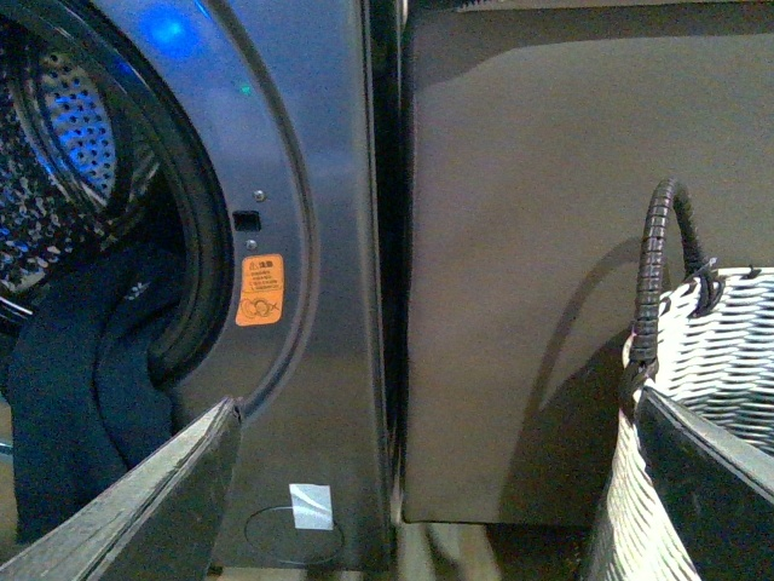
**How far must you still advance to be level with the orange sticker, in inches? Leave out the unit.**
9

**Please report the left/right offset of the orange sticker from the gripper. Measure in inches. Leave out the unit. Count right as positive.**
-4

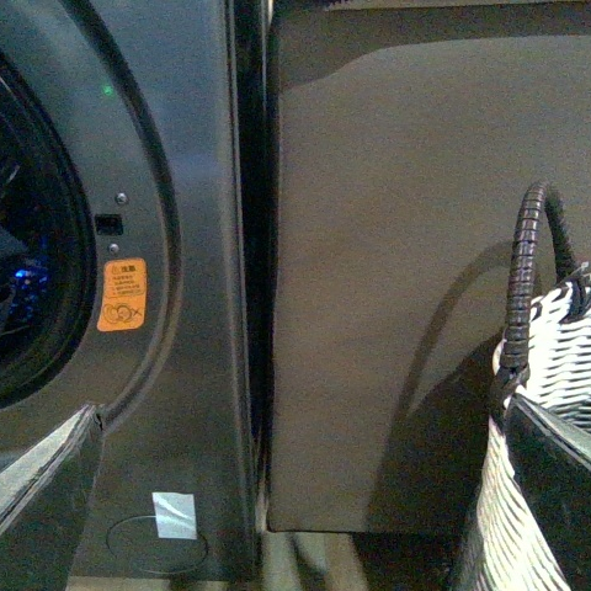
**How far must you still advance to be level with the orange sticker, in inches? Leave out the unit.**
9

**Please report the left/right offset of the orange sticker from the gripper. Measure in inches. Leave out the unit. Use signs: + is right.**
-4

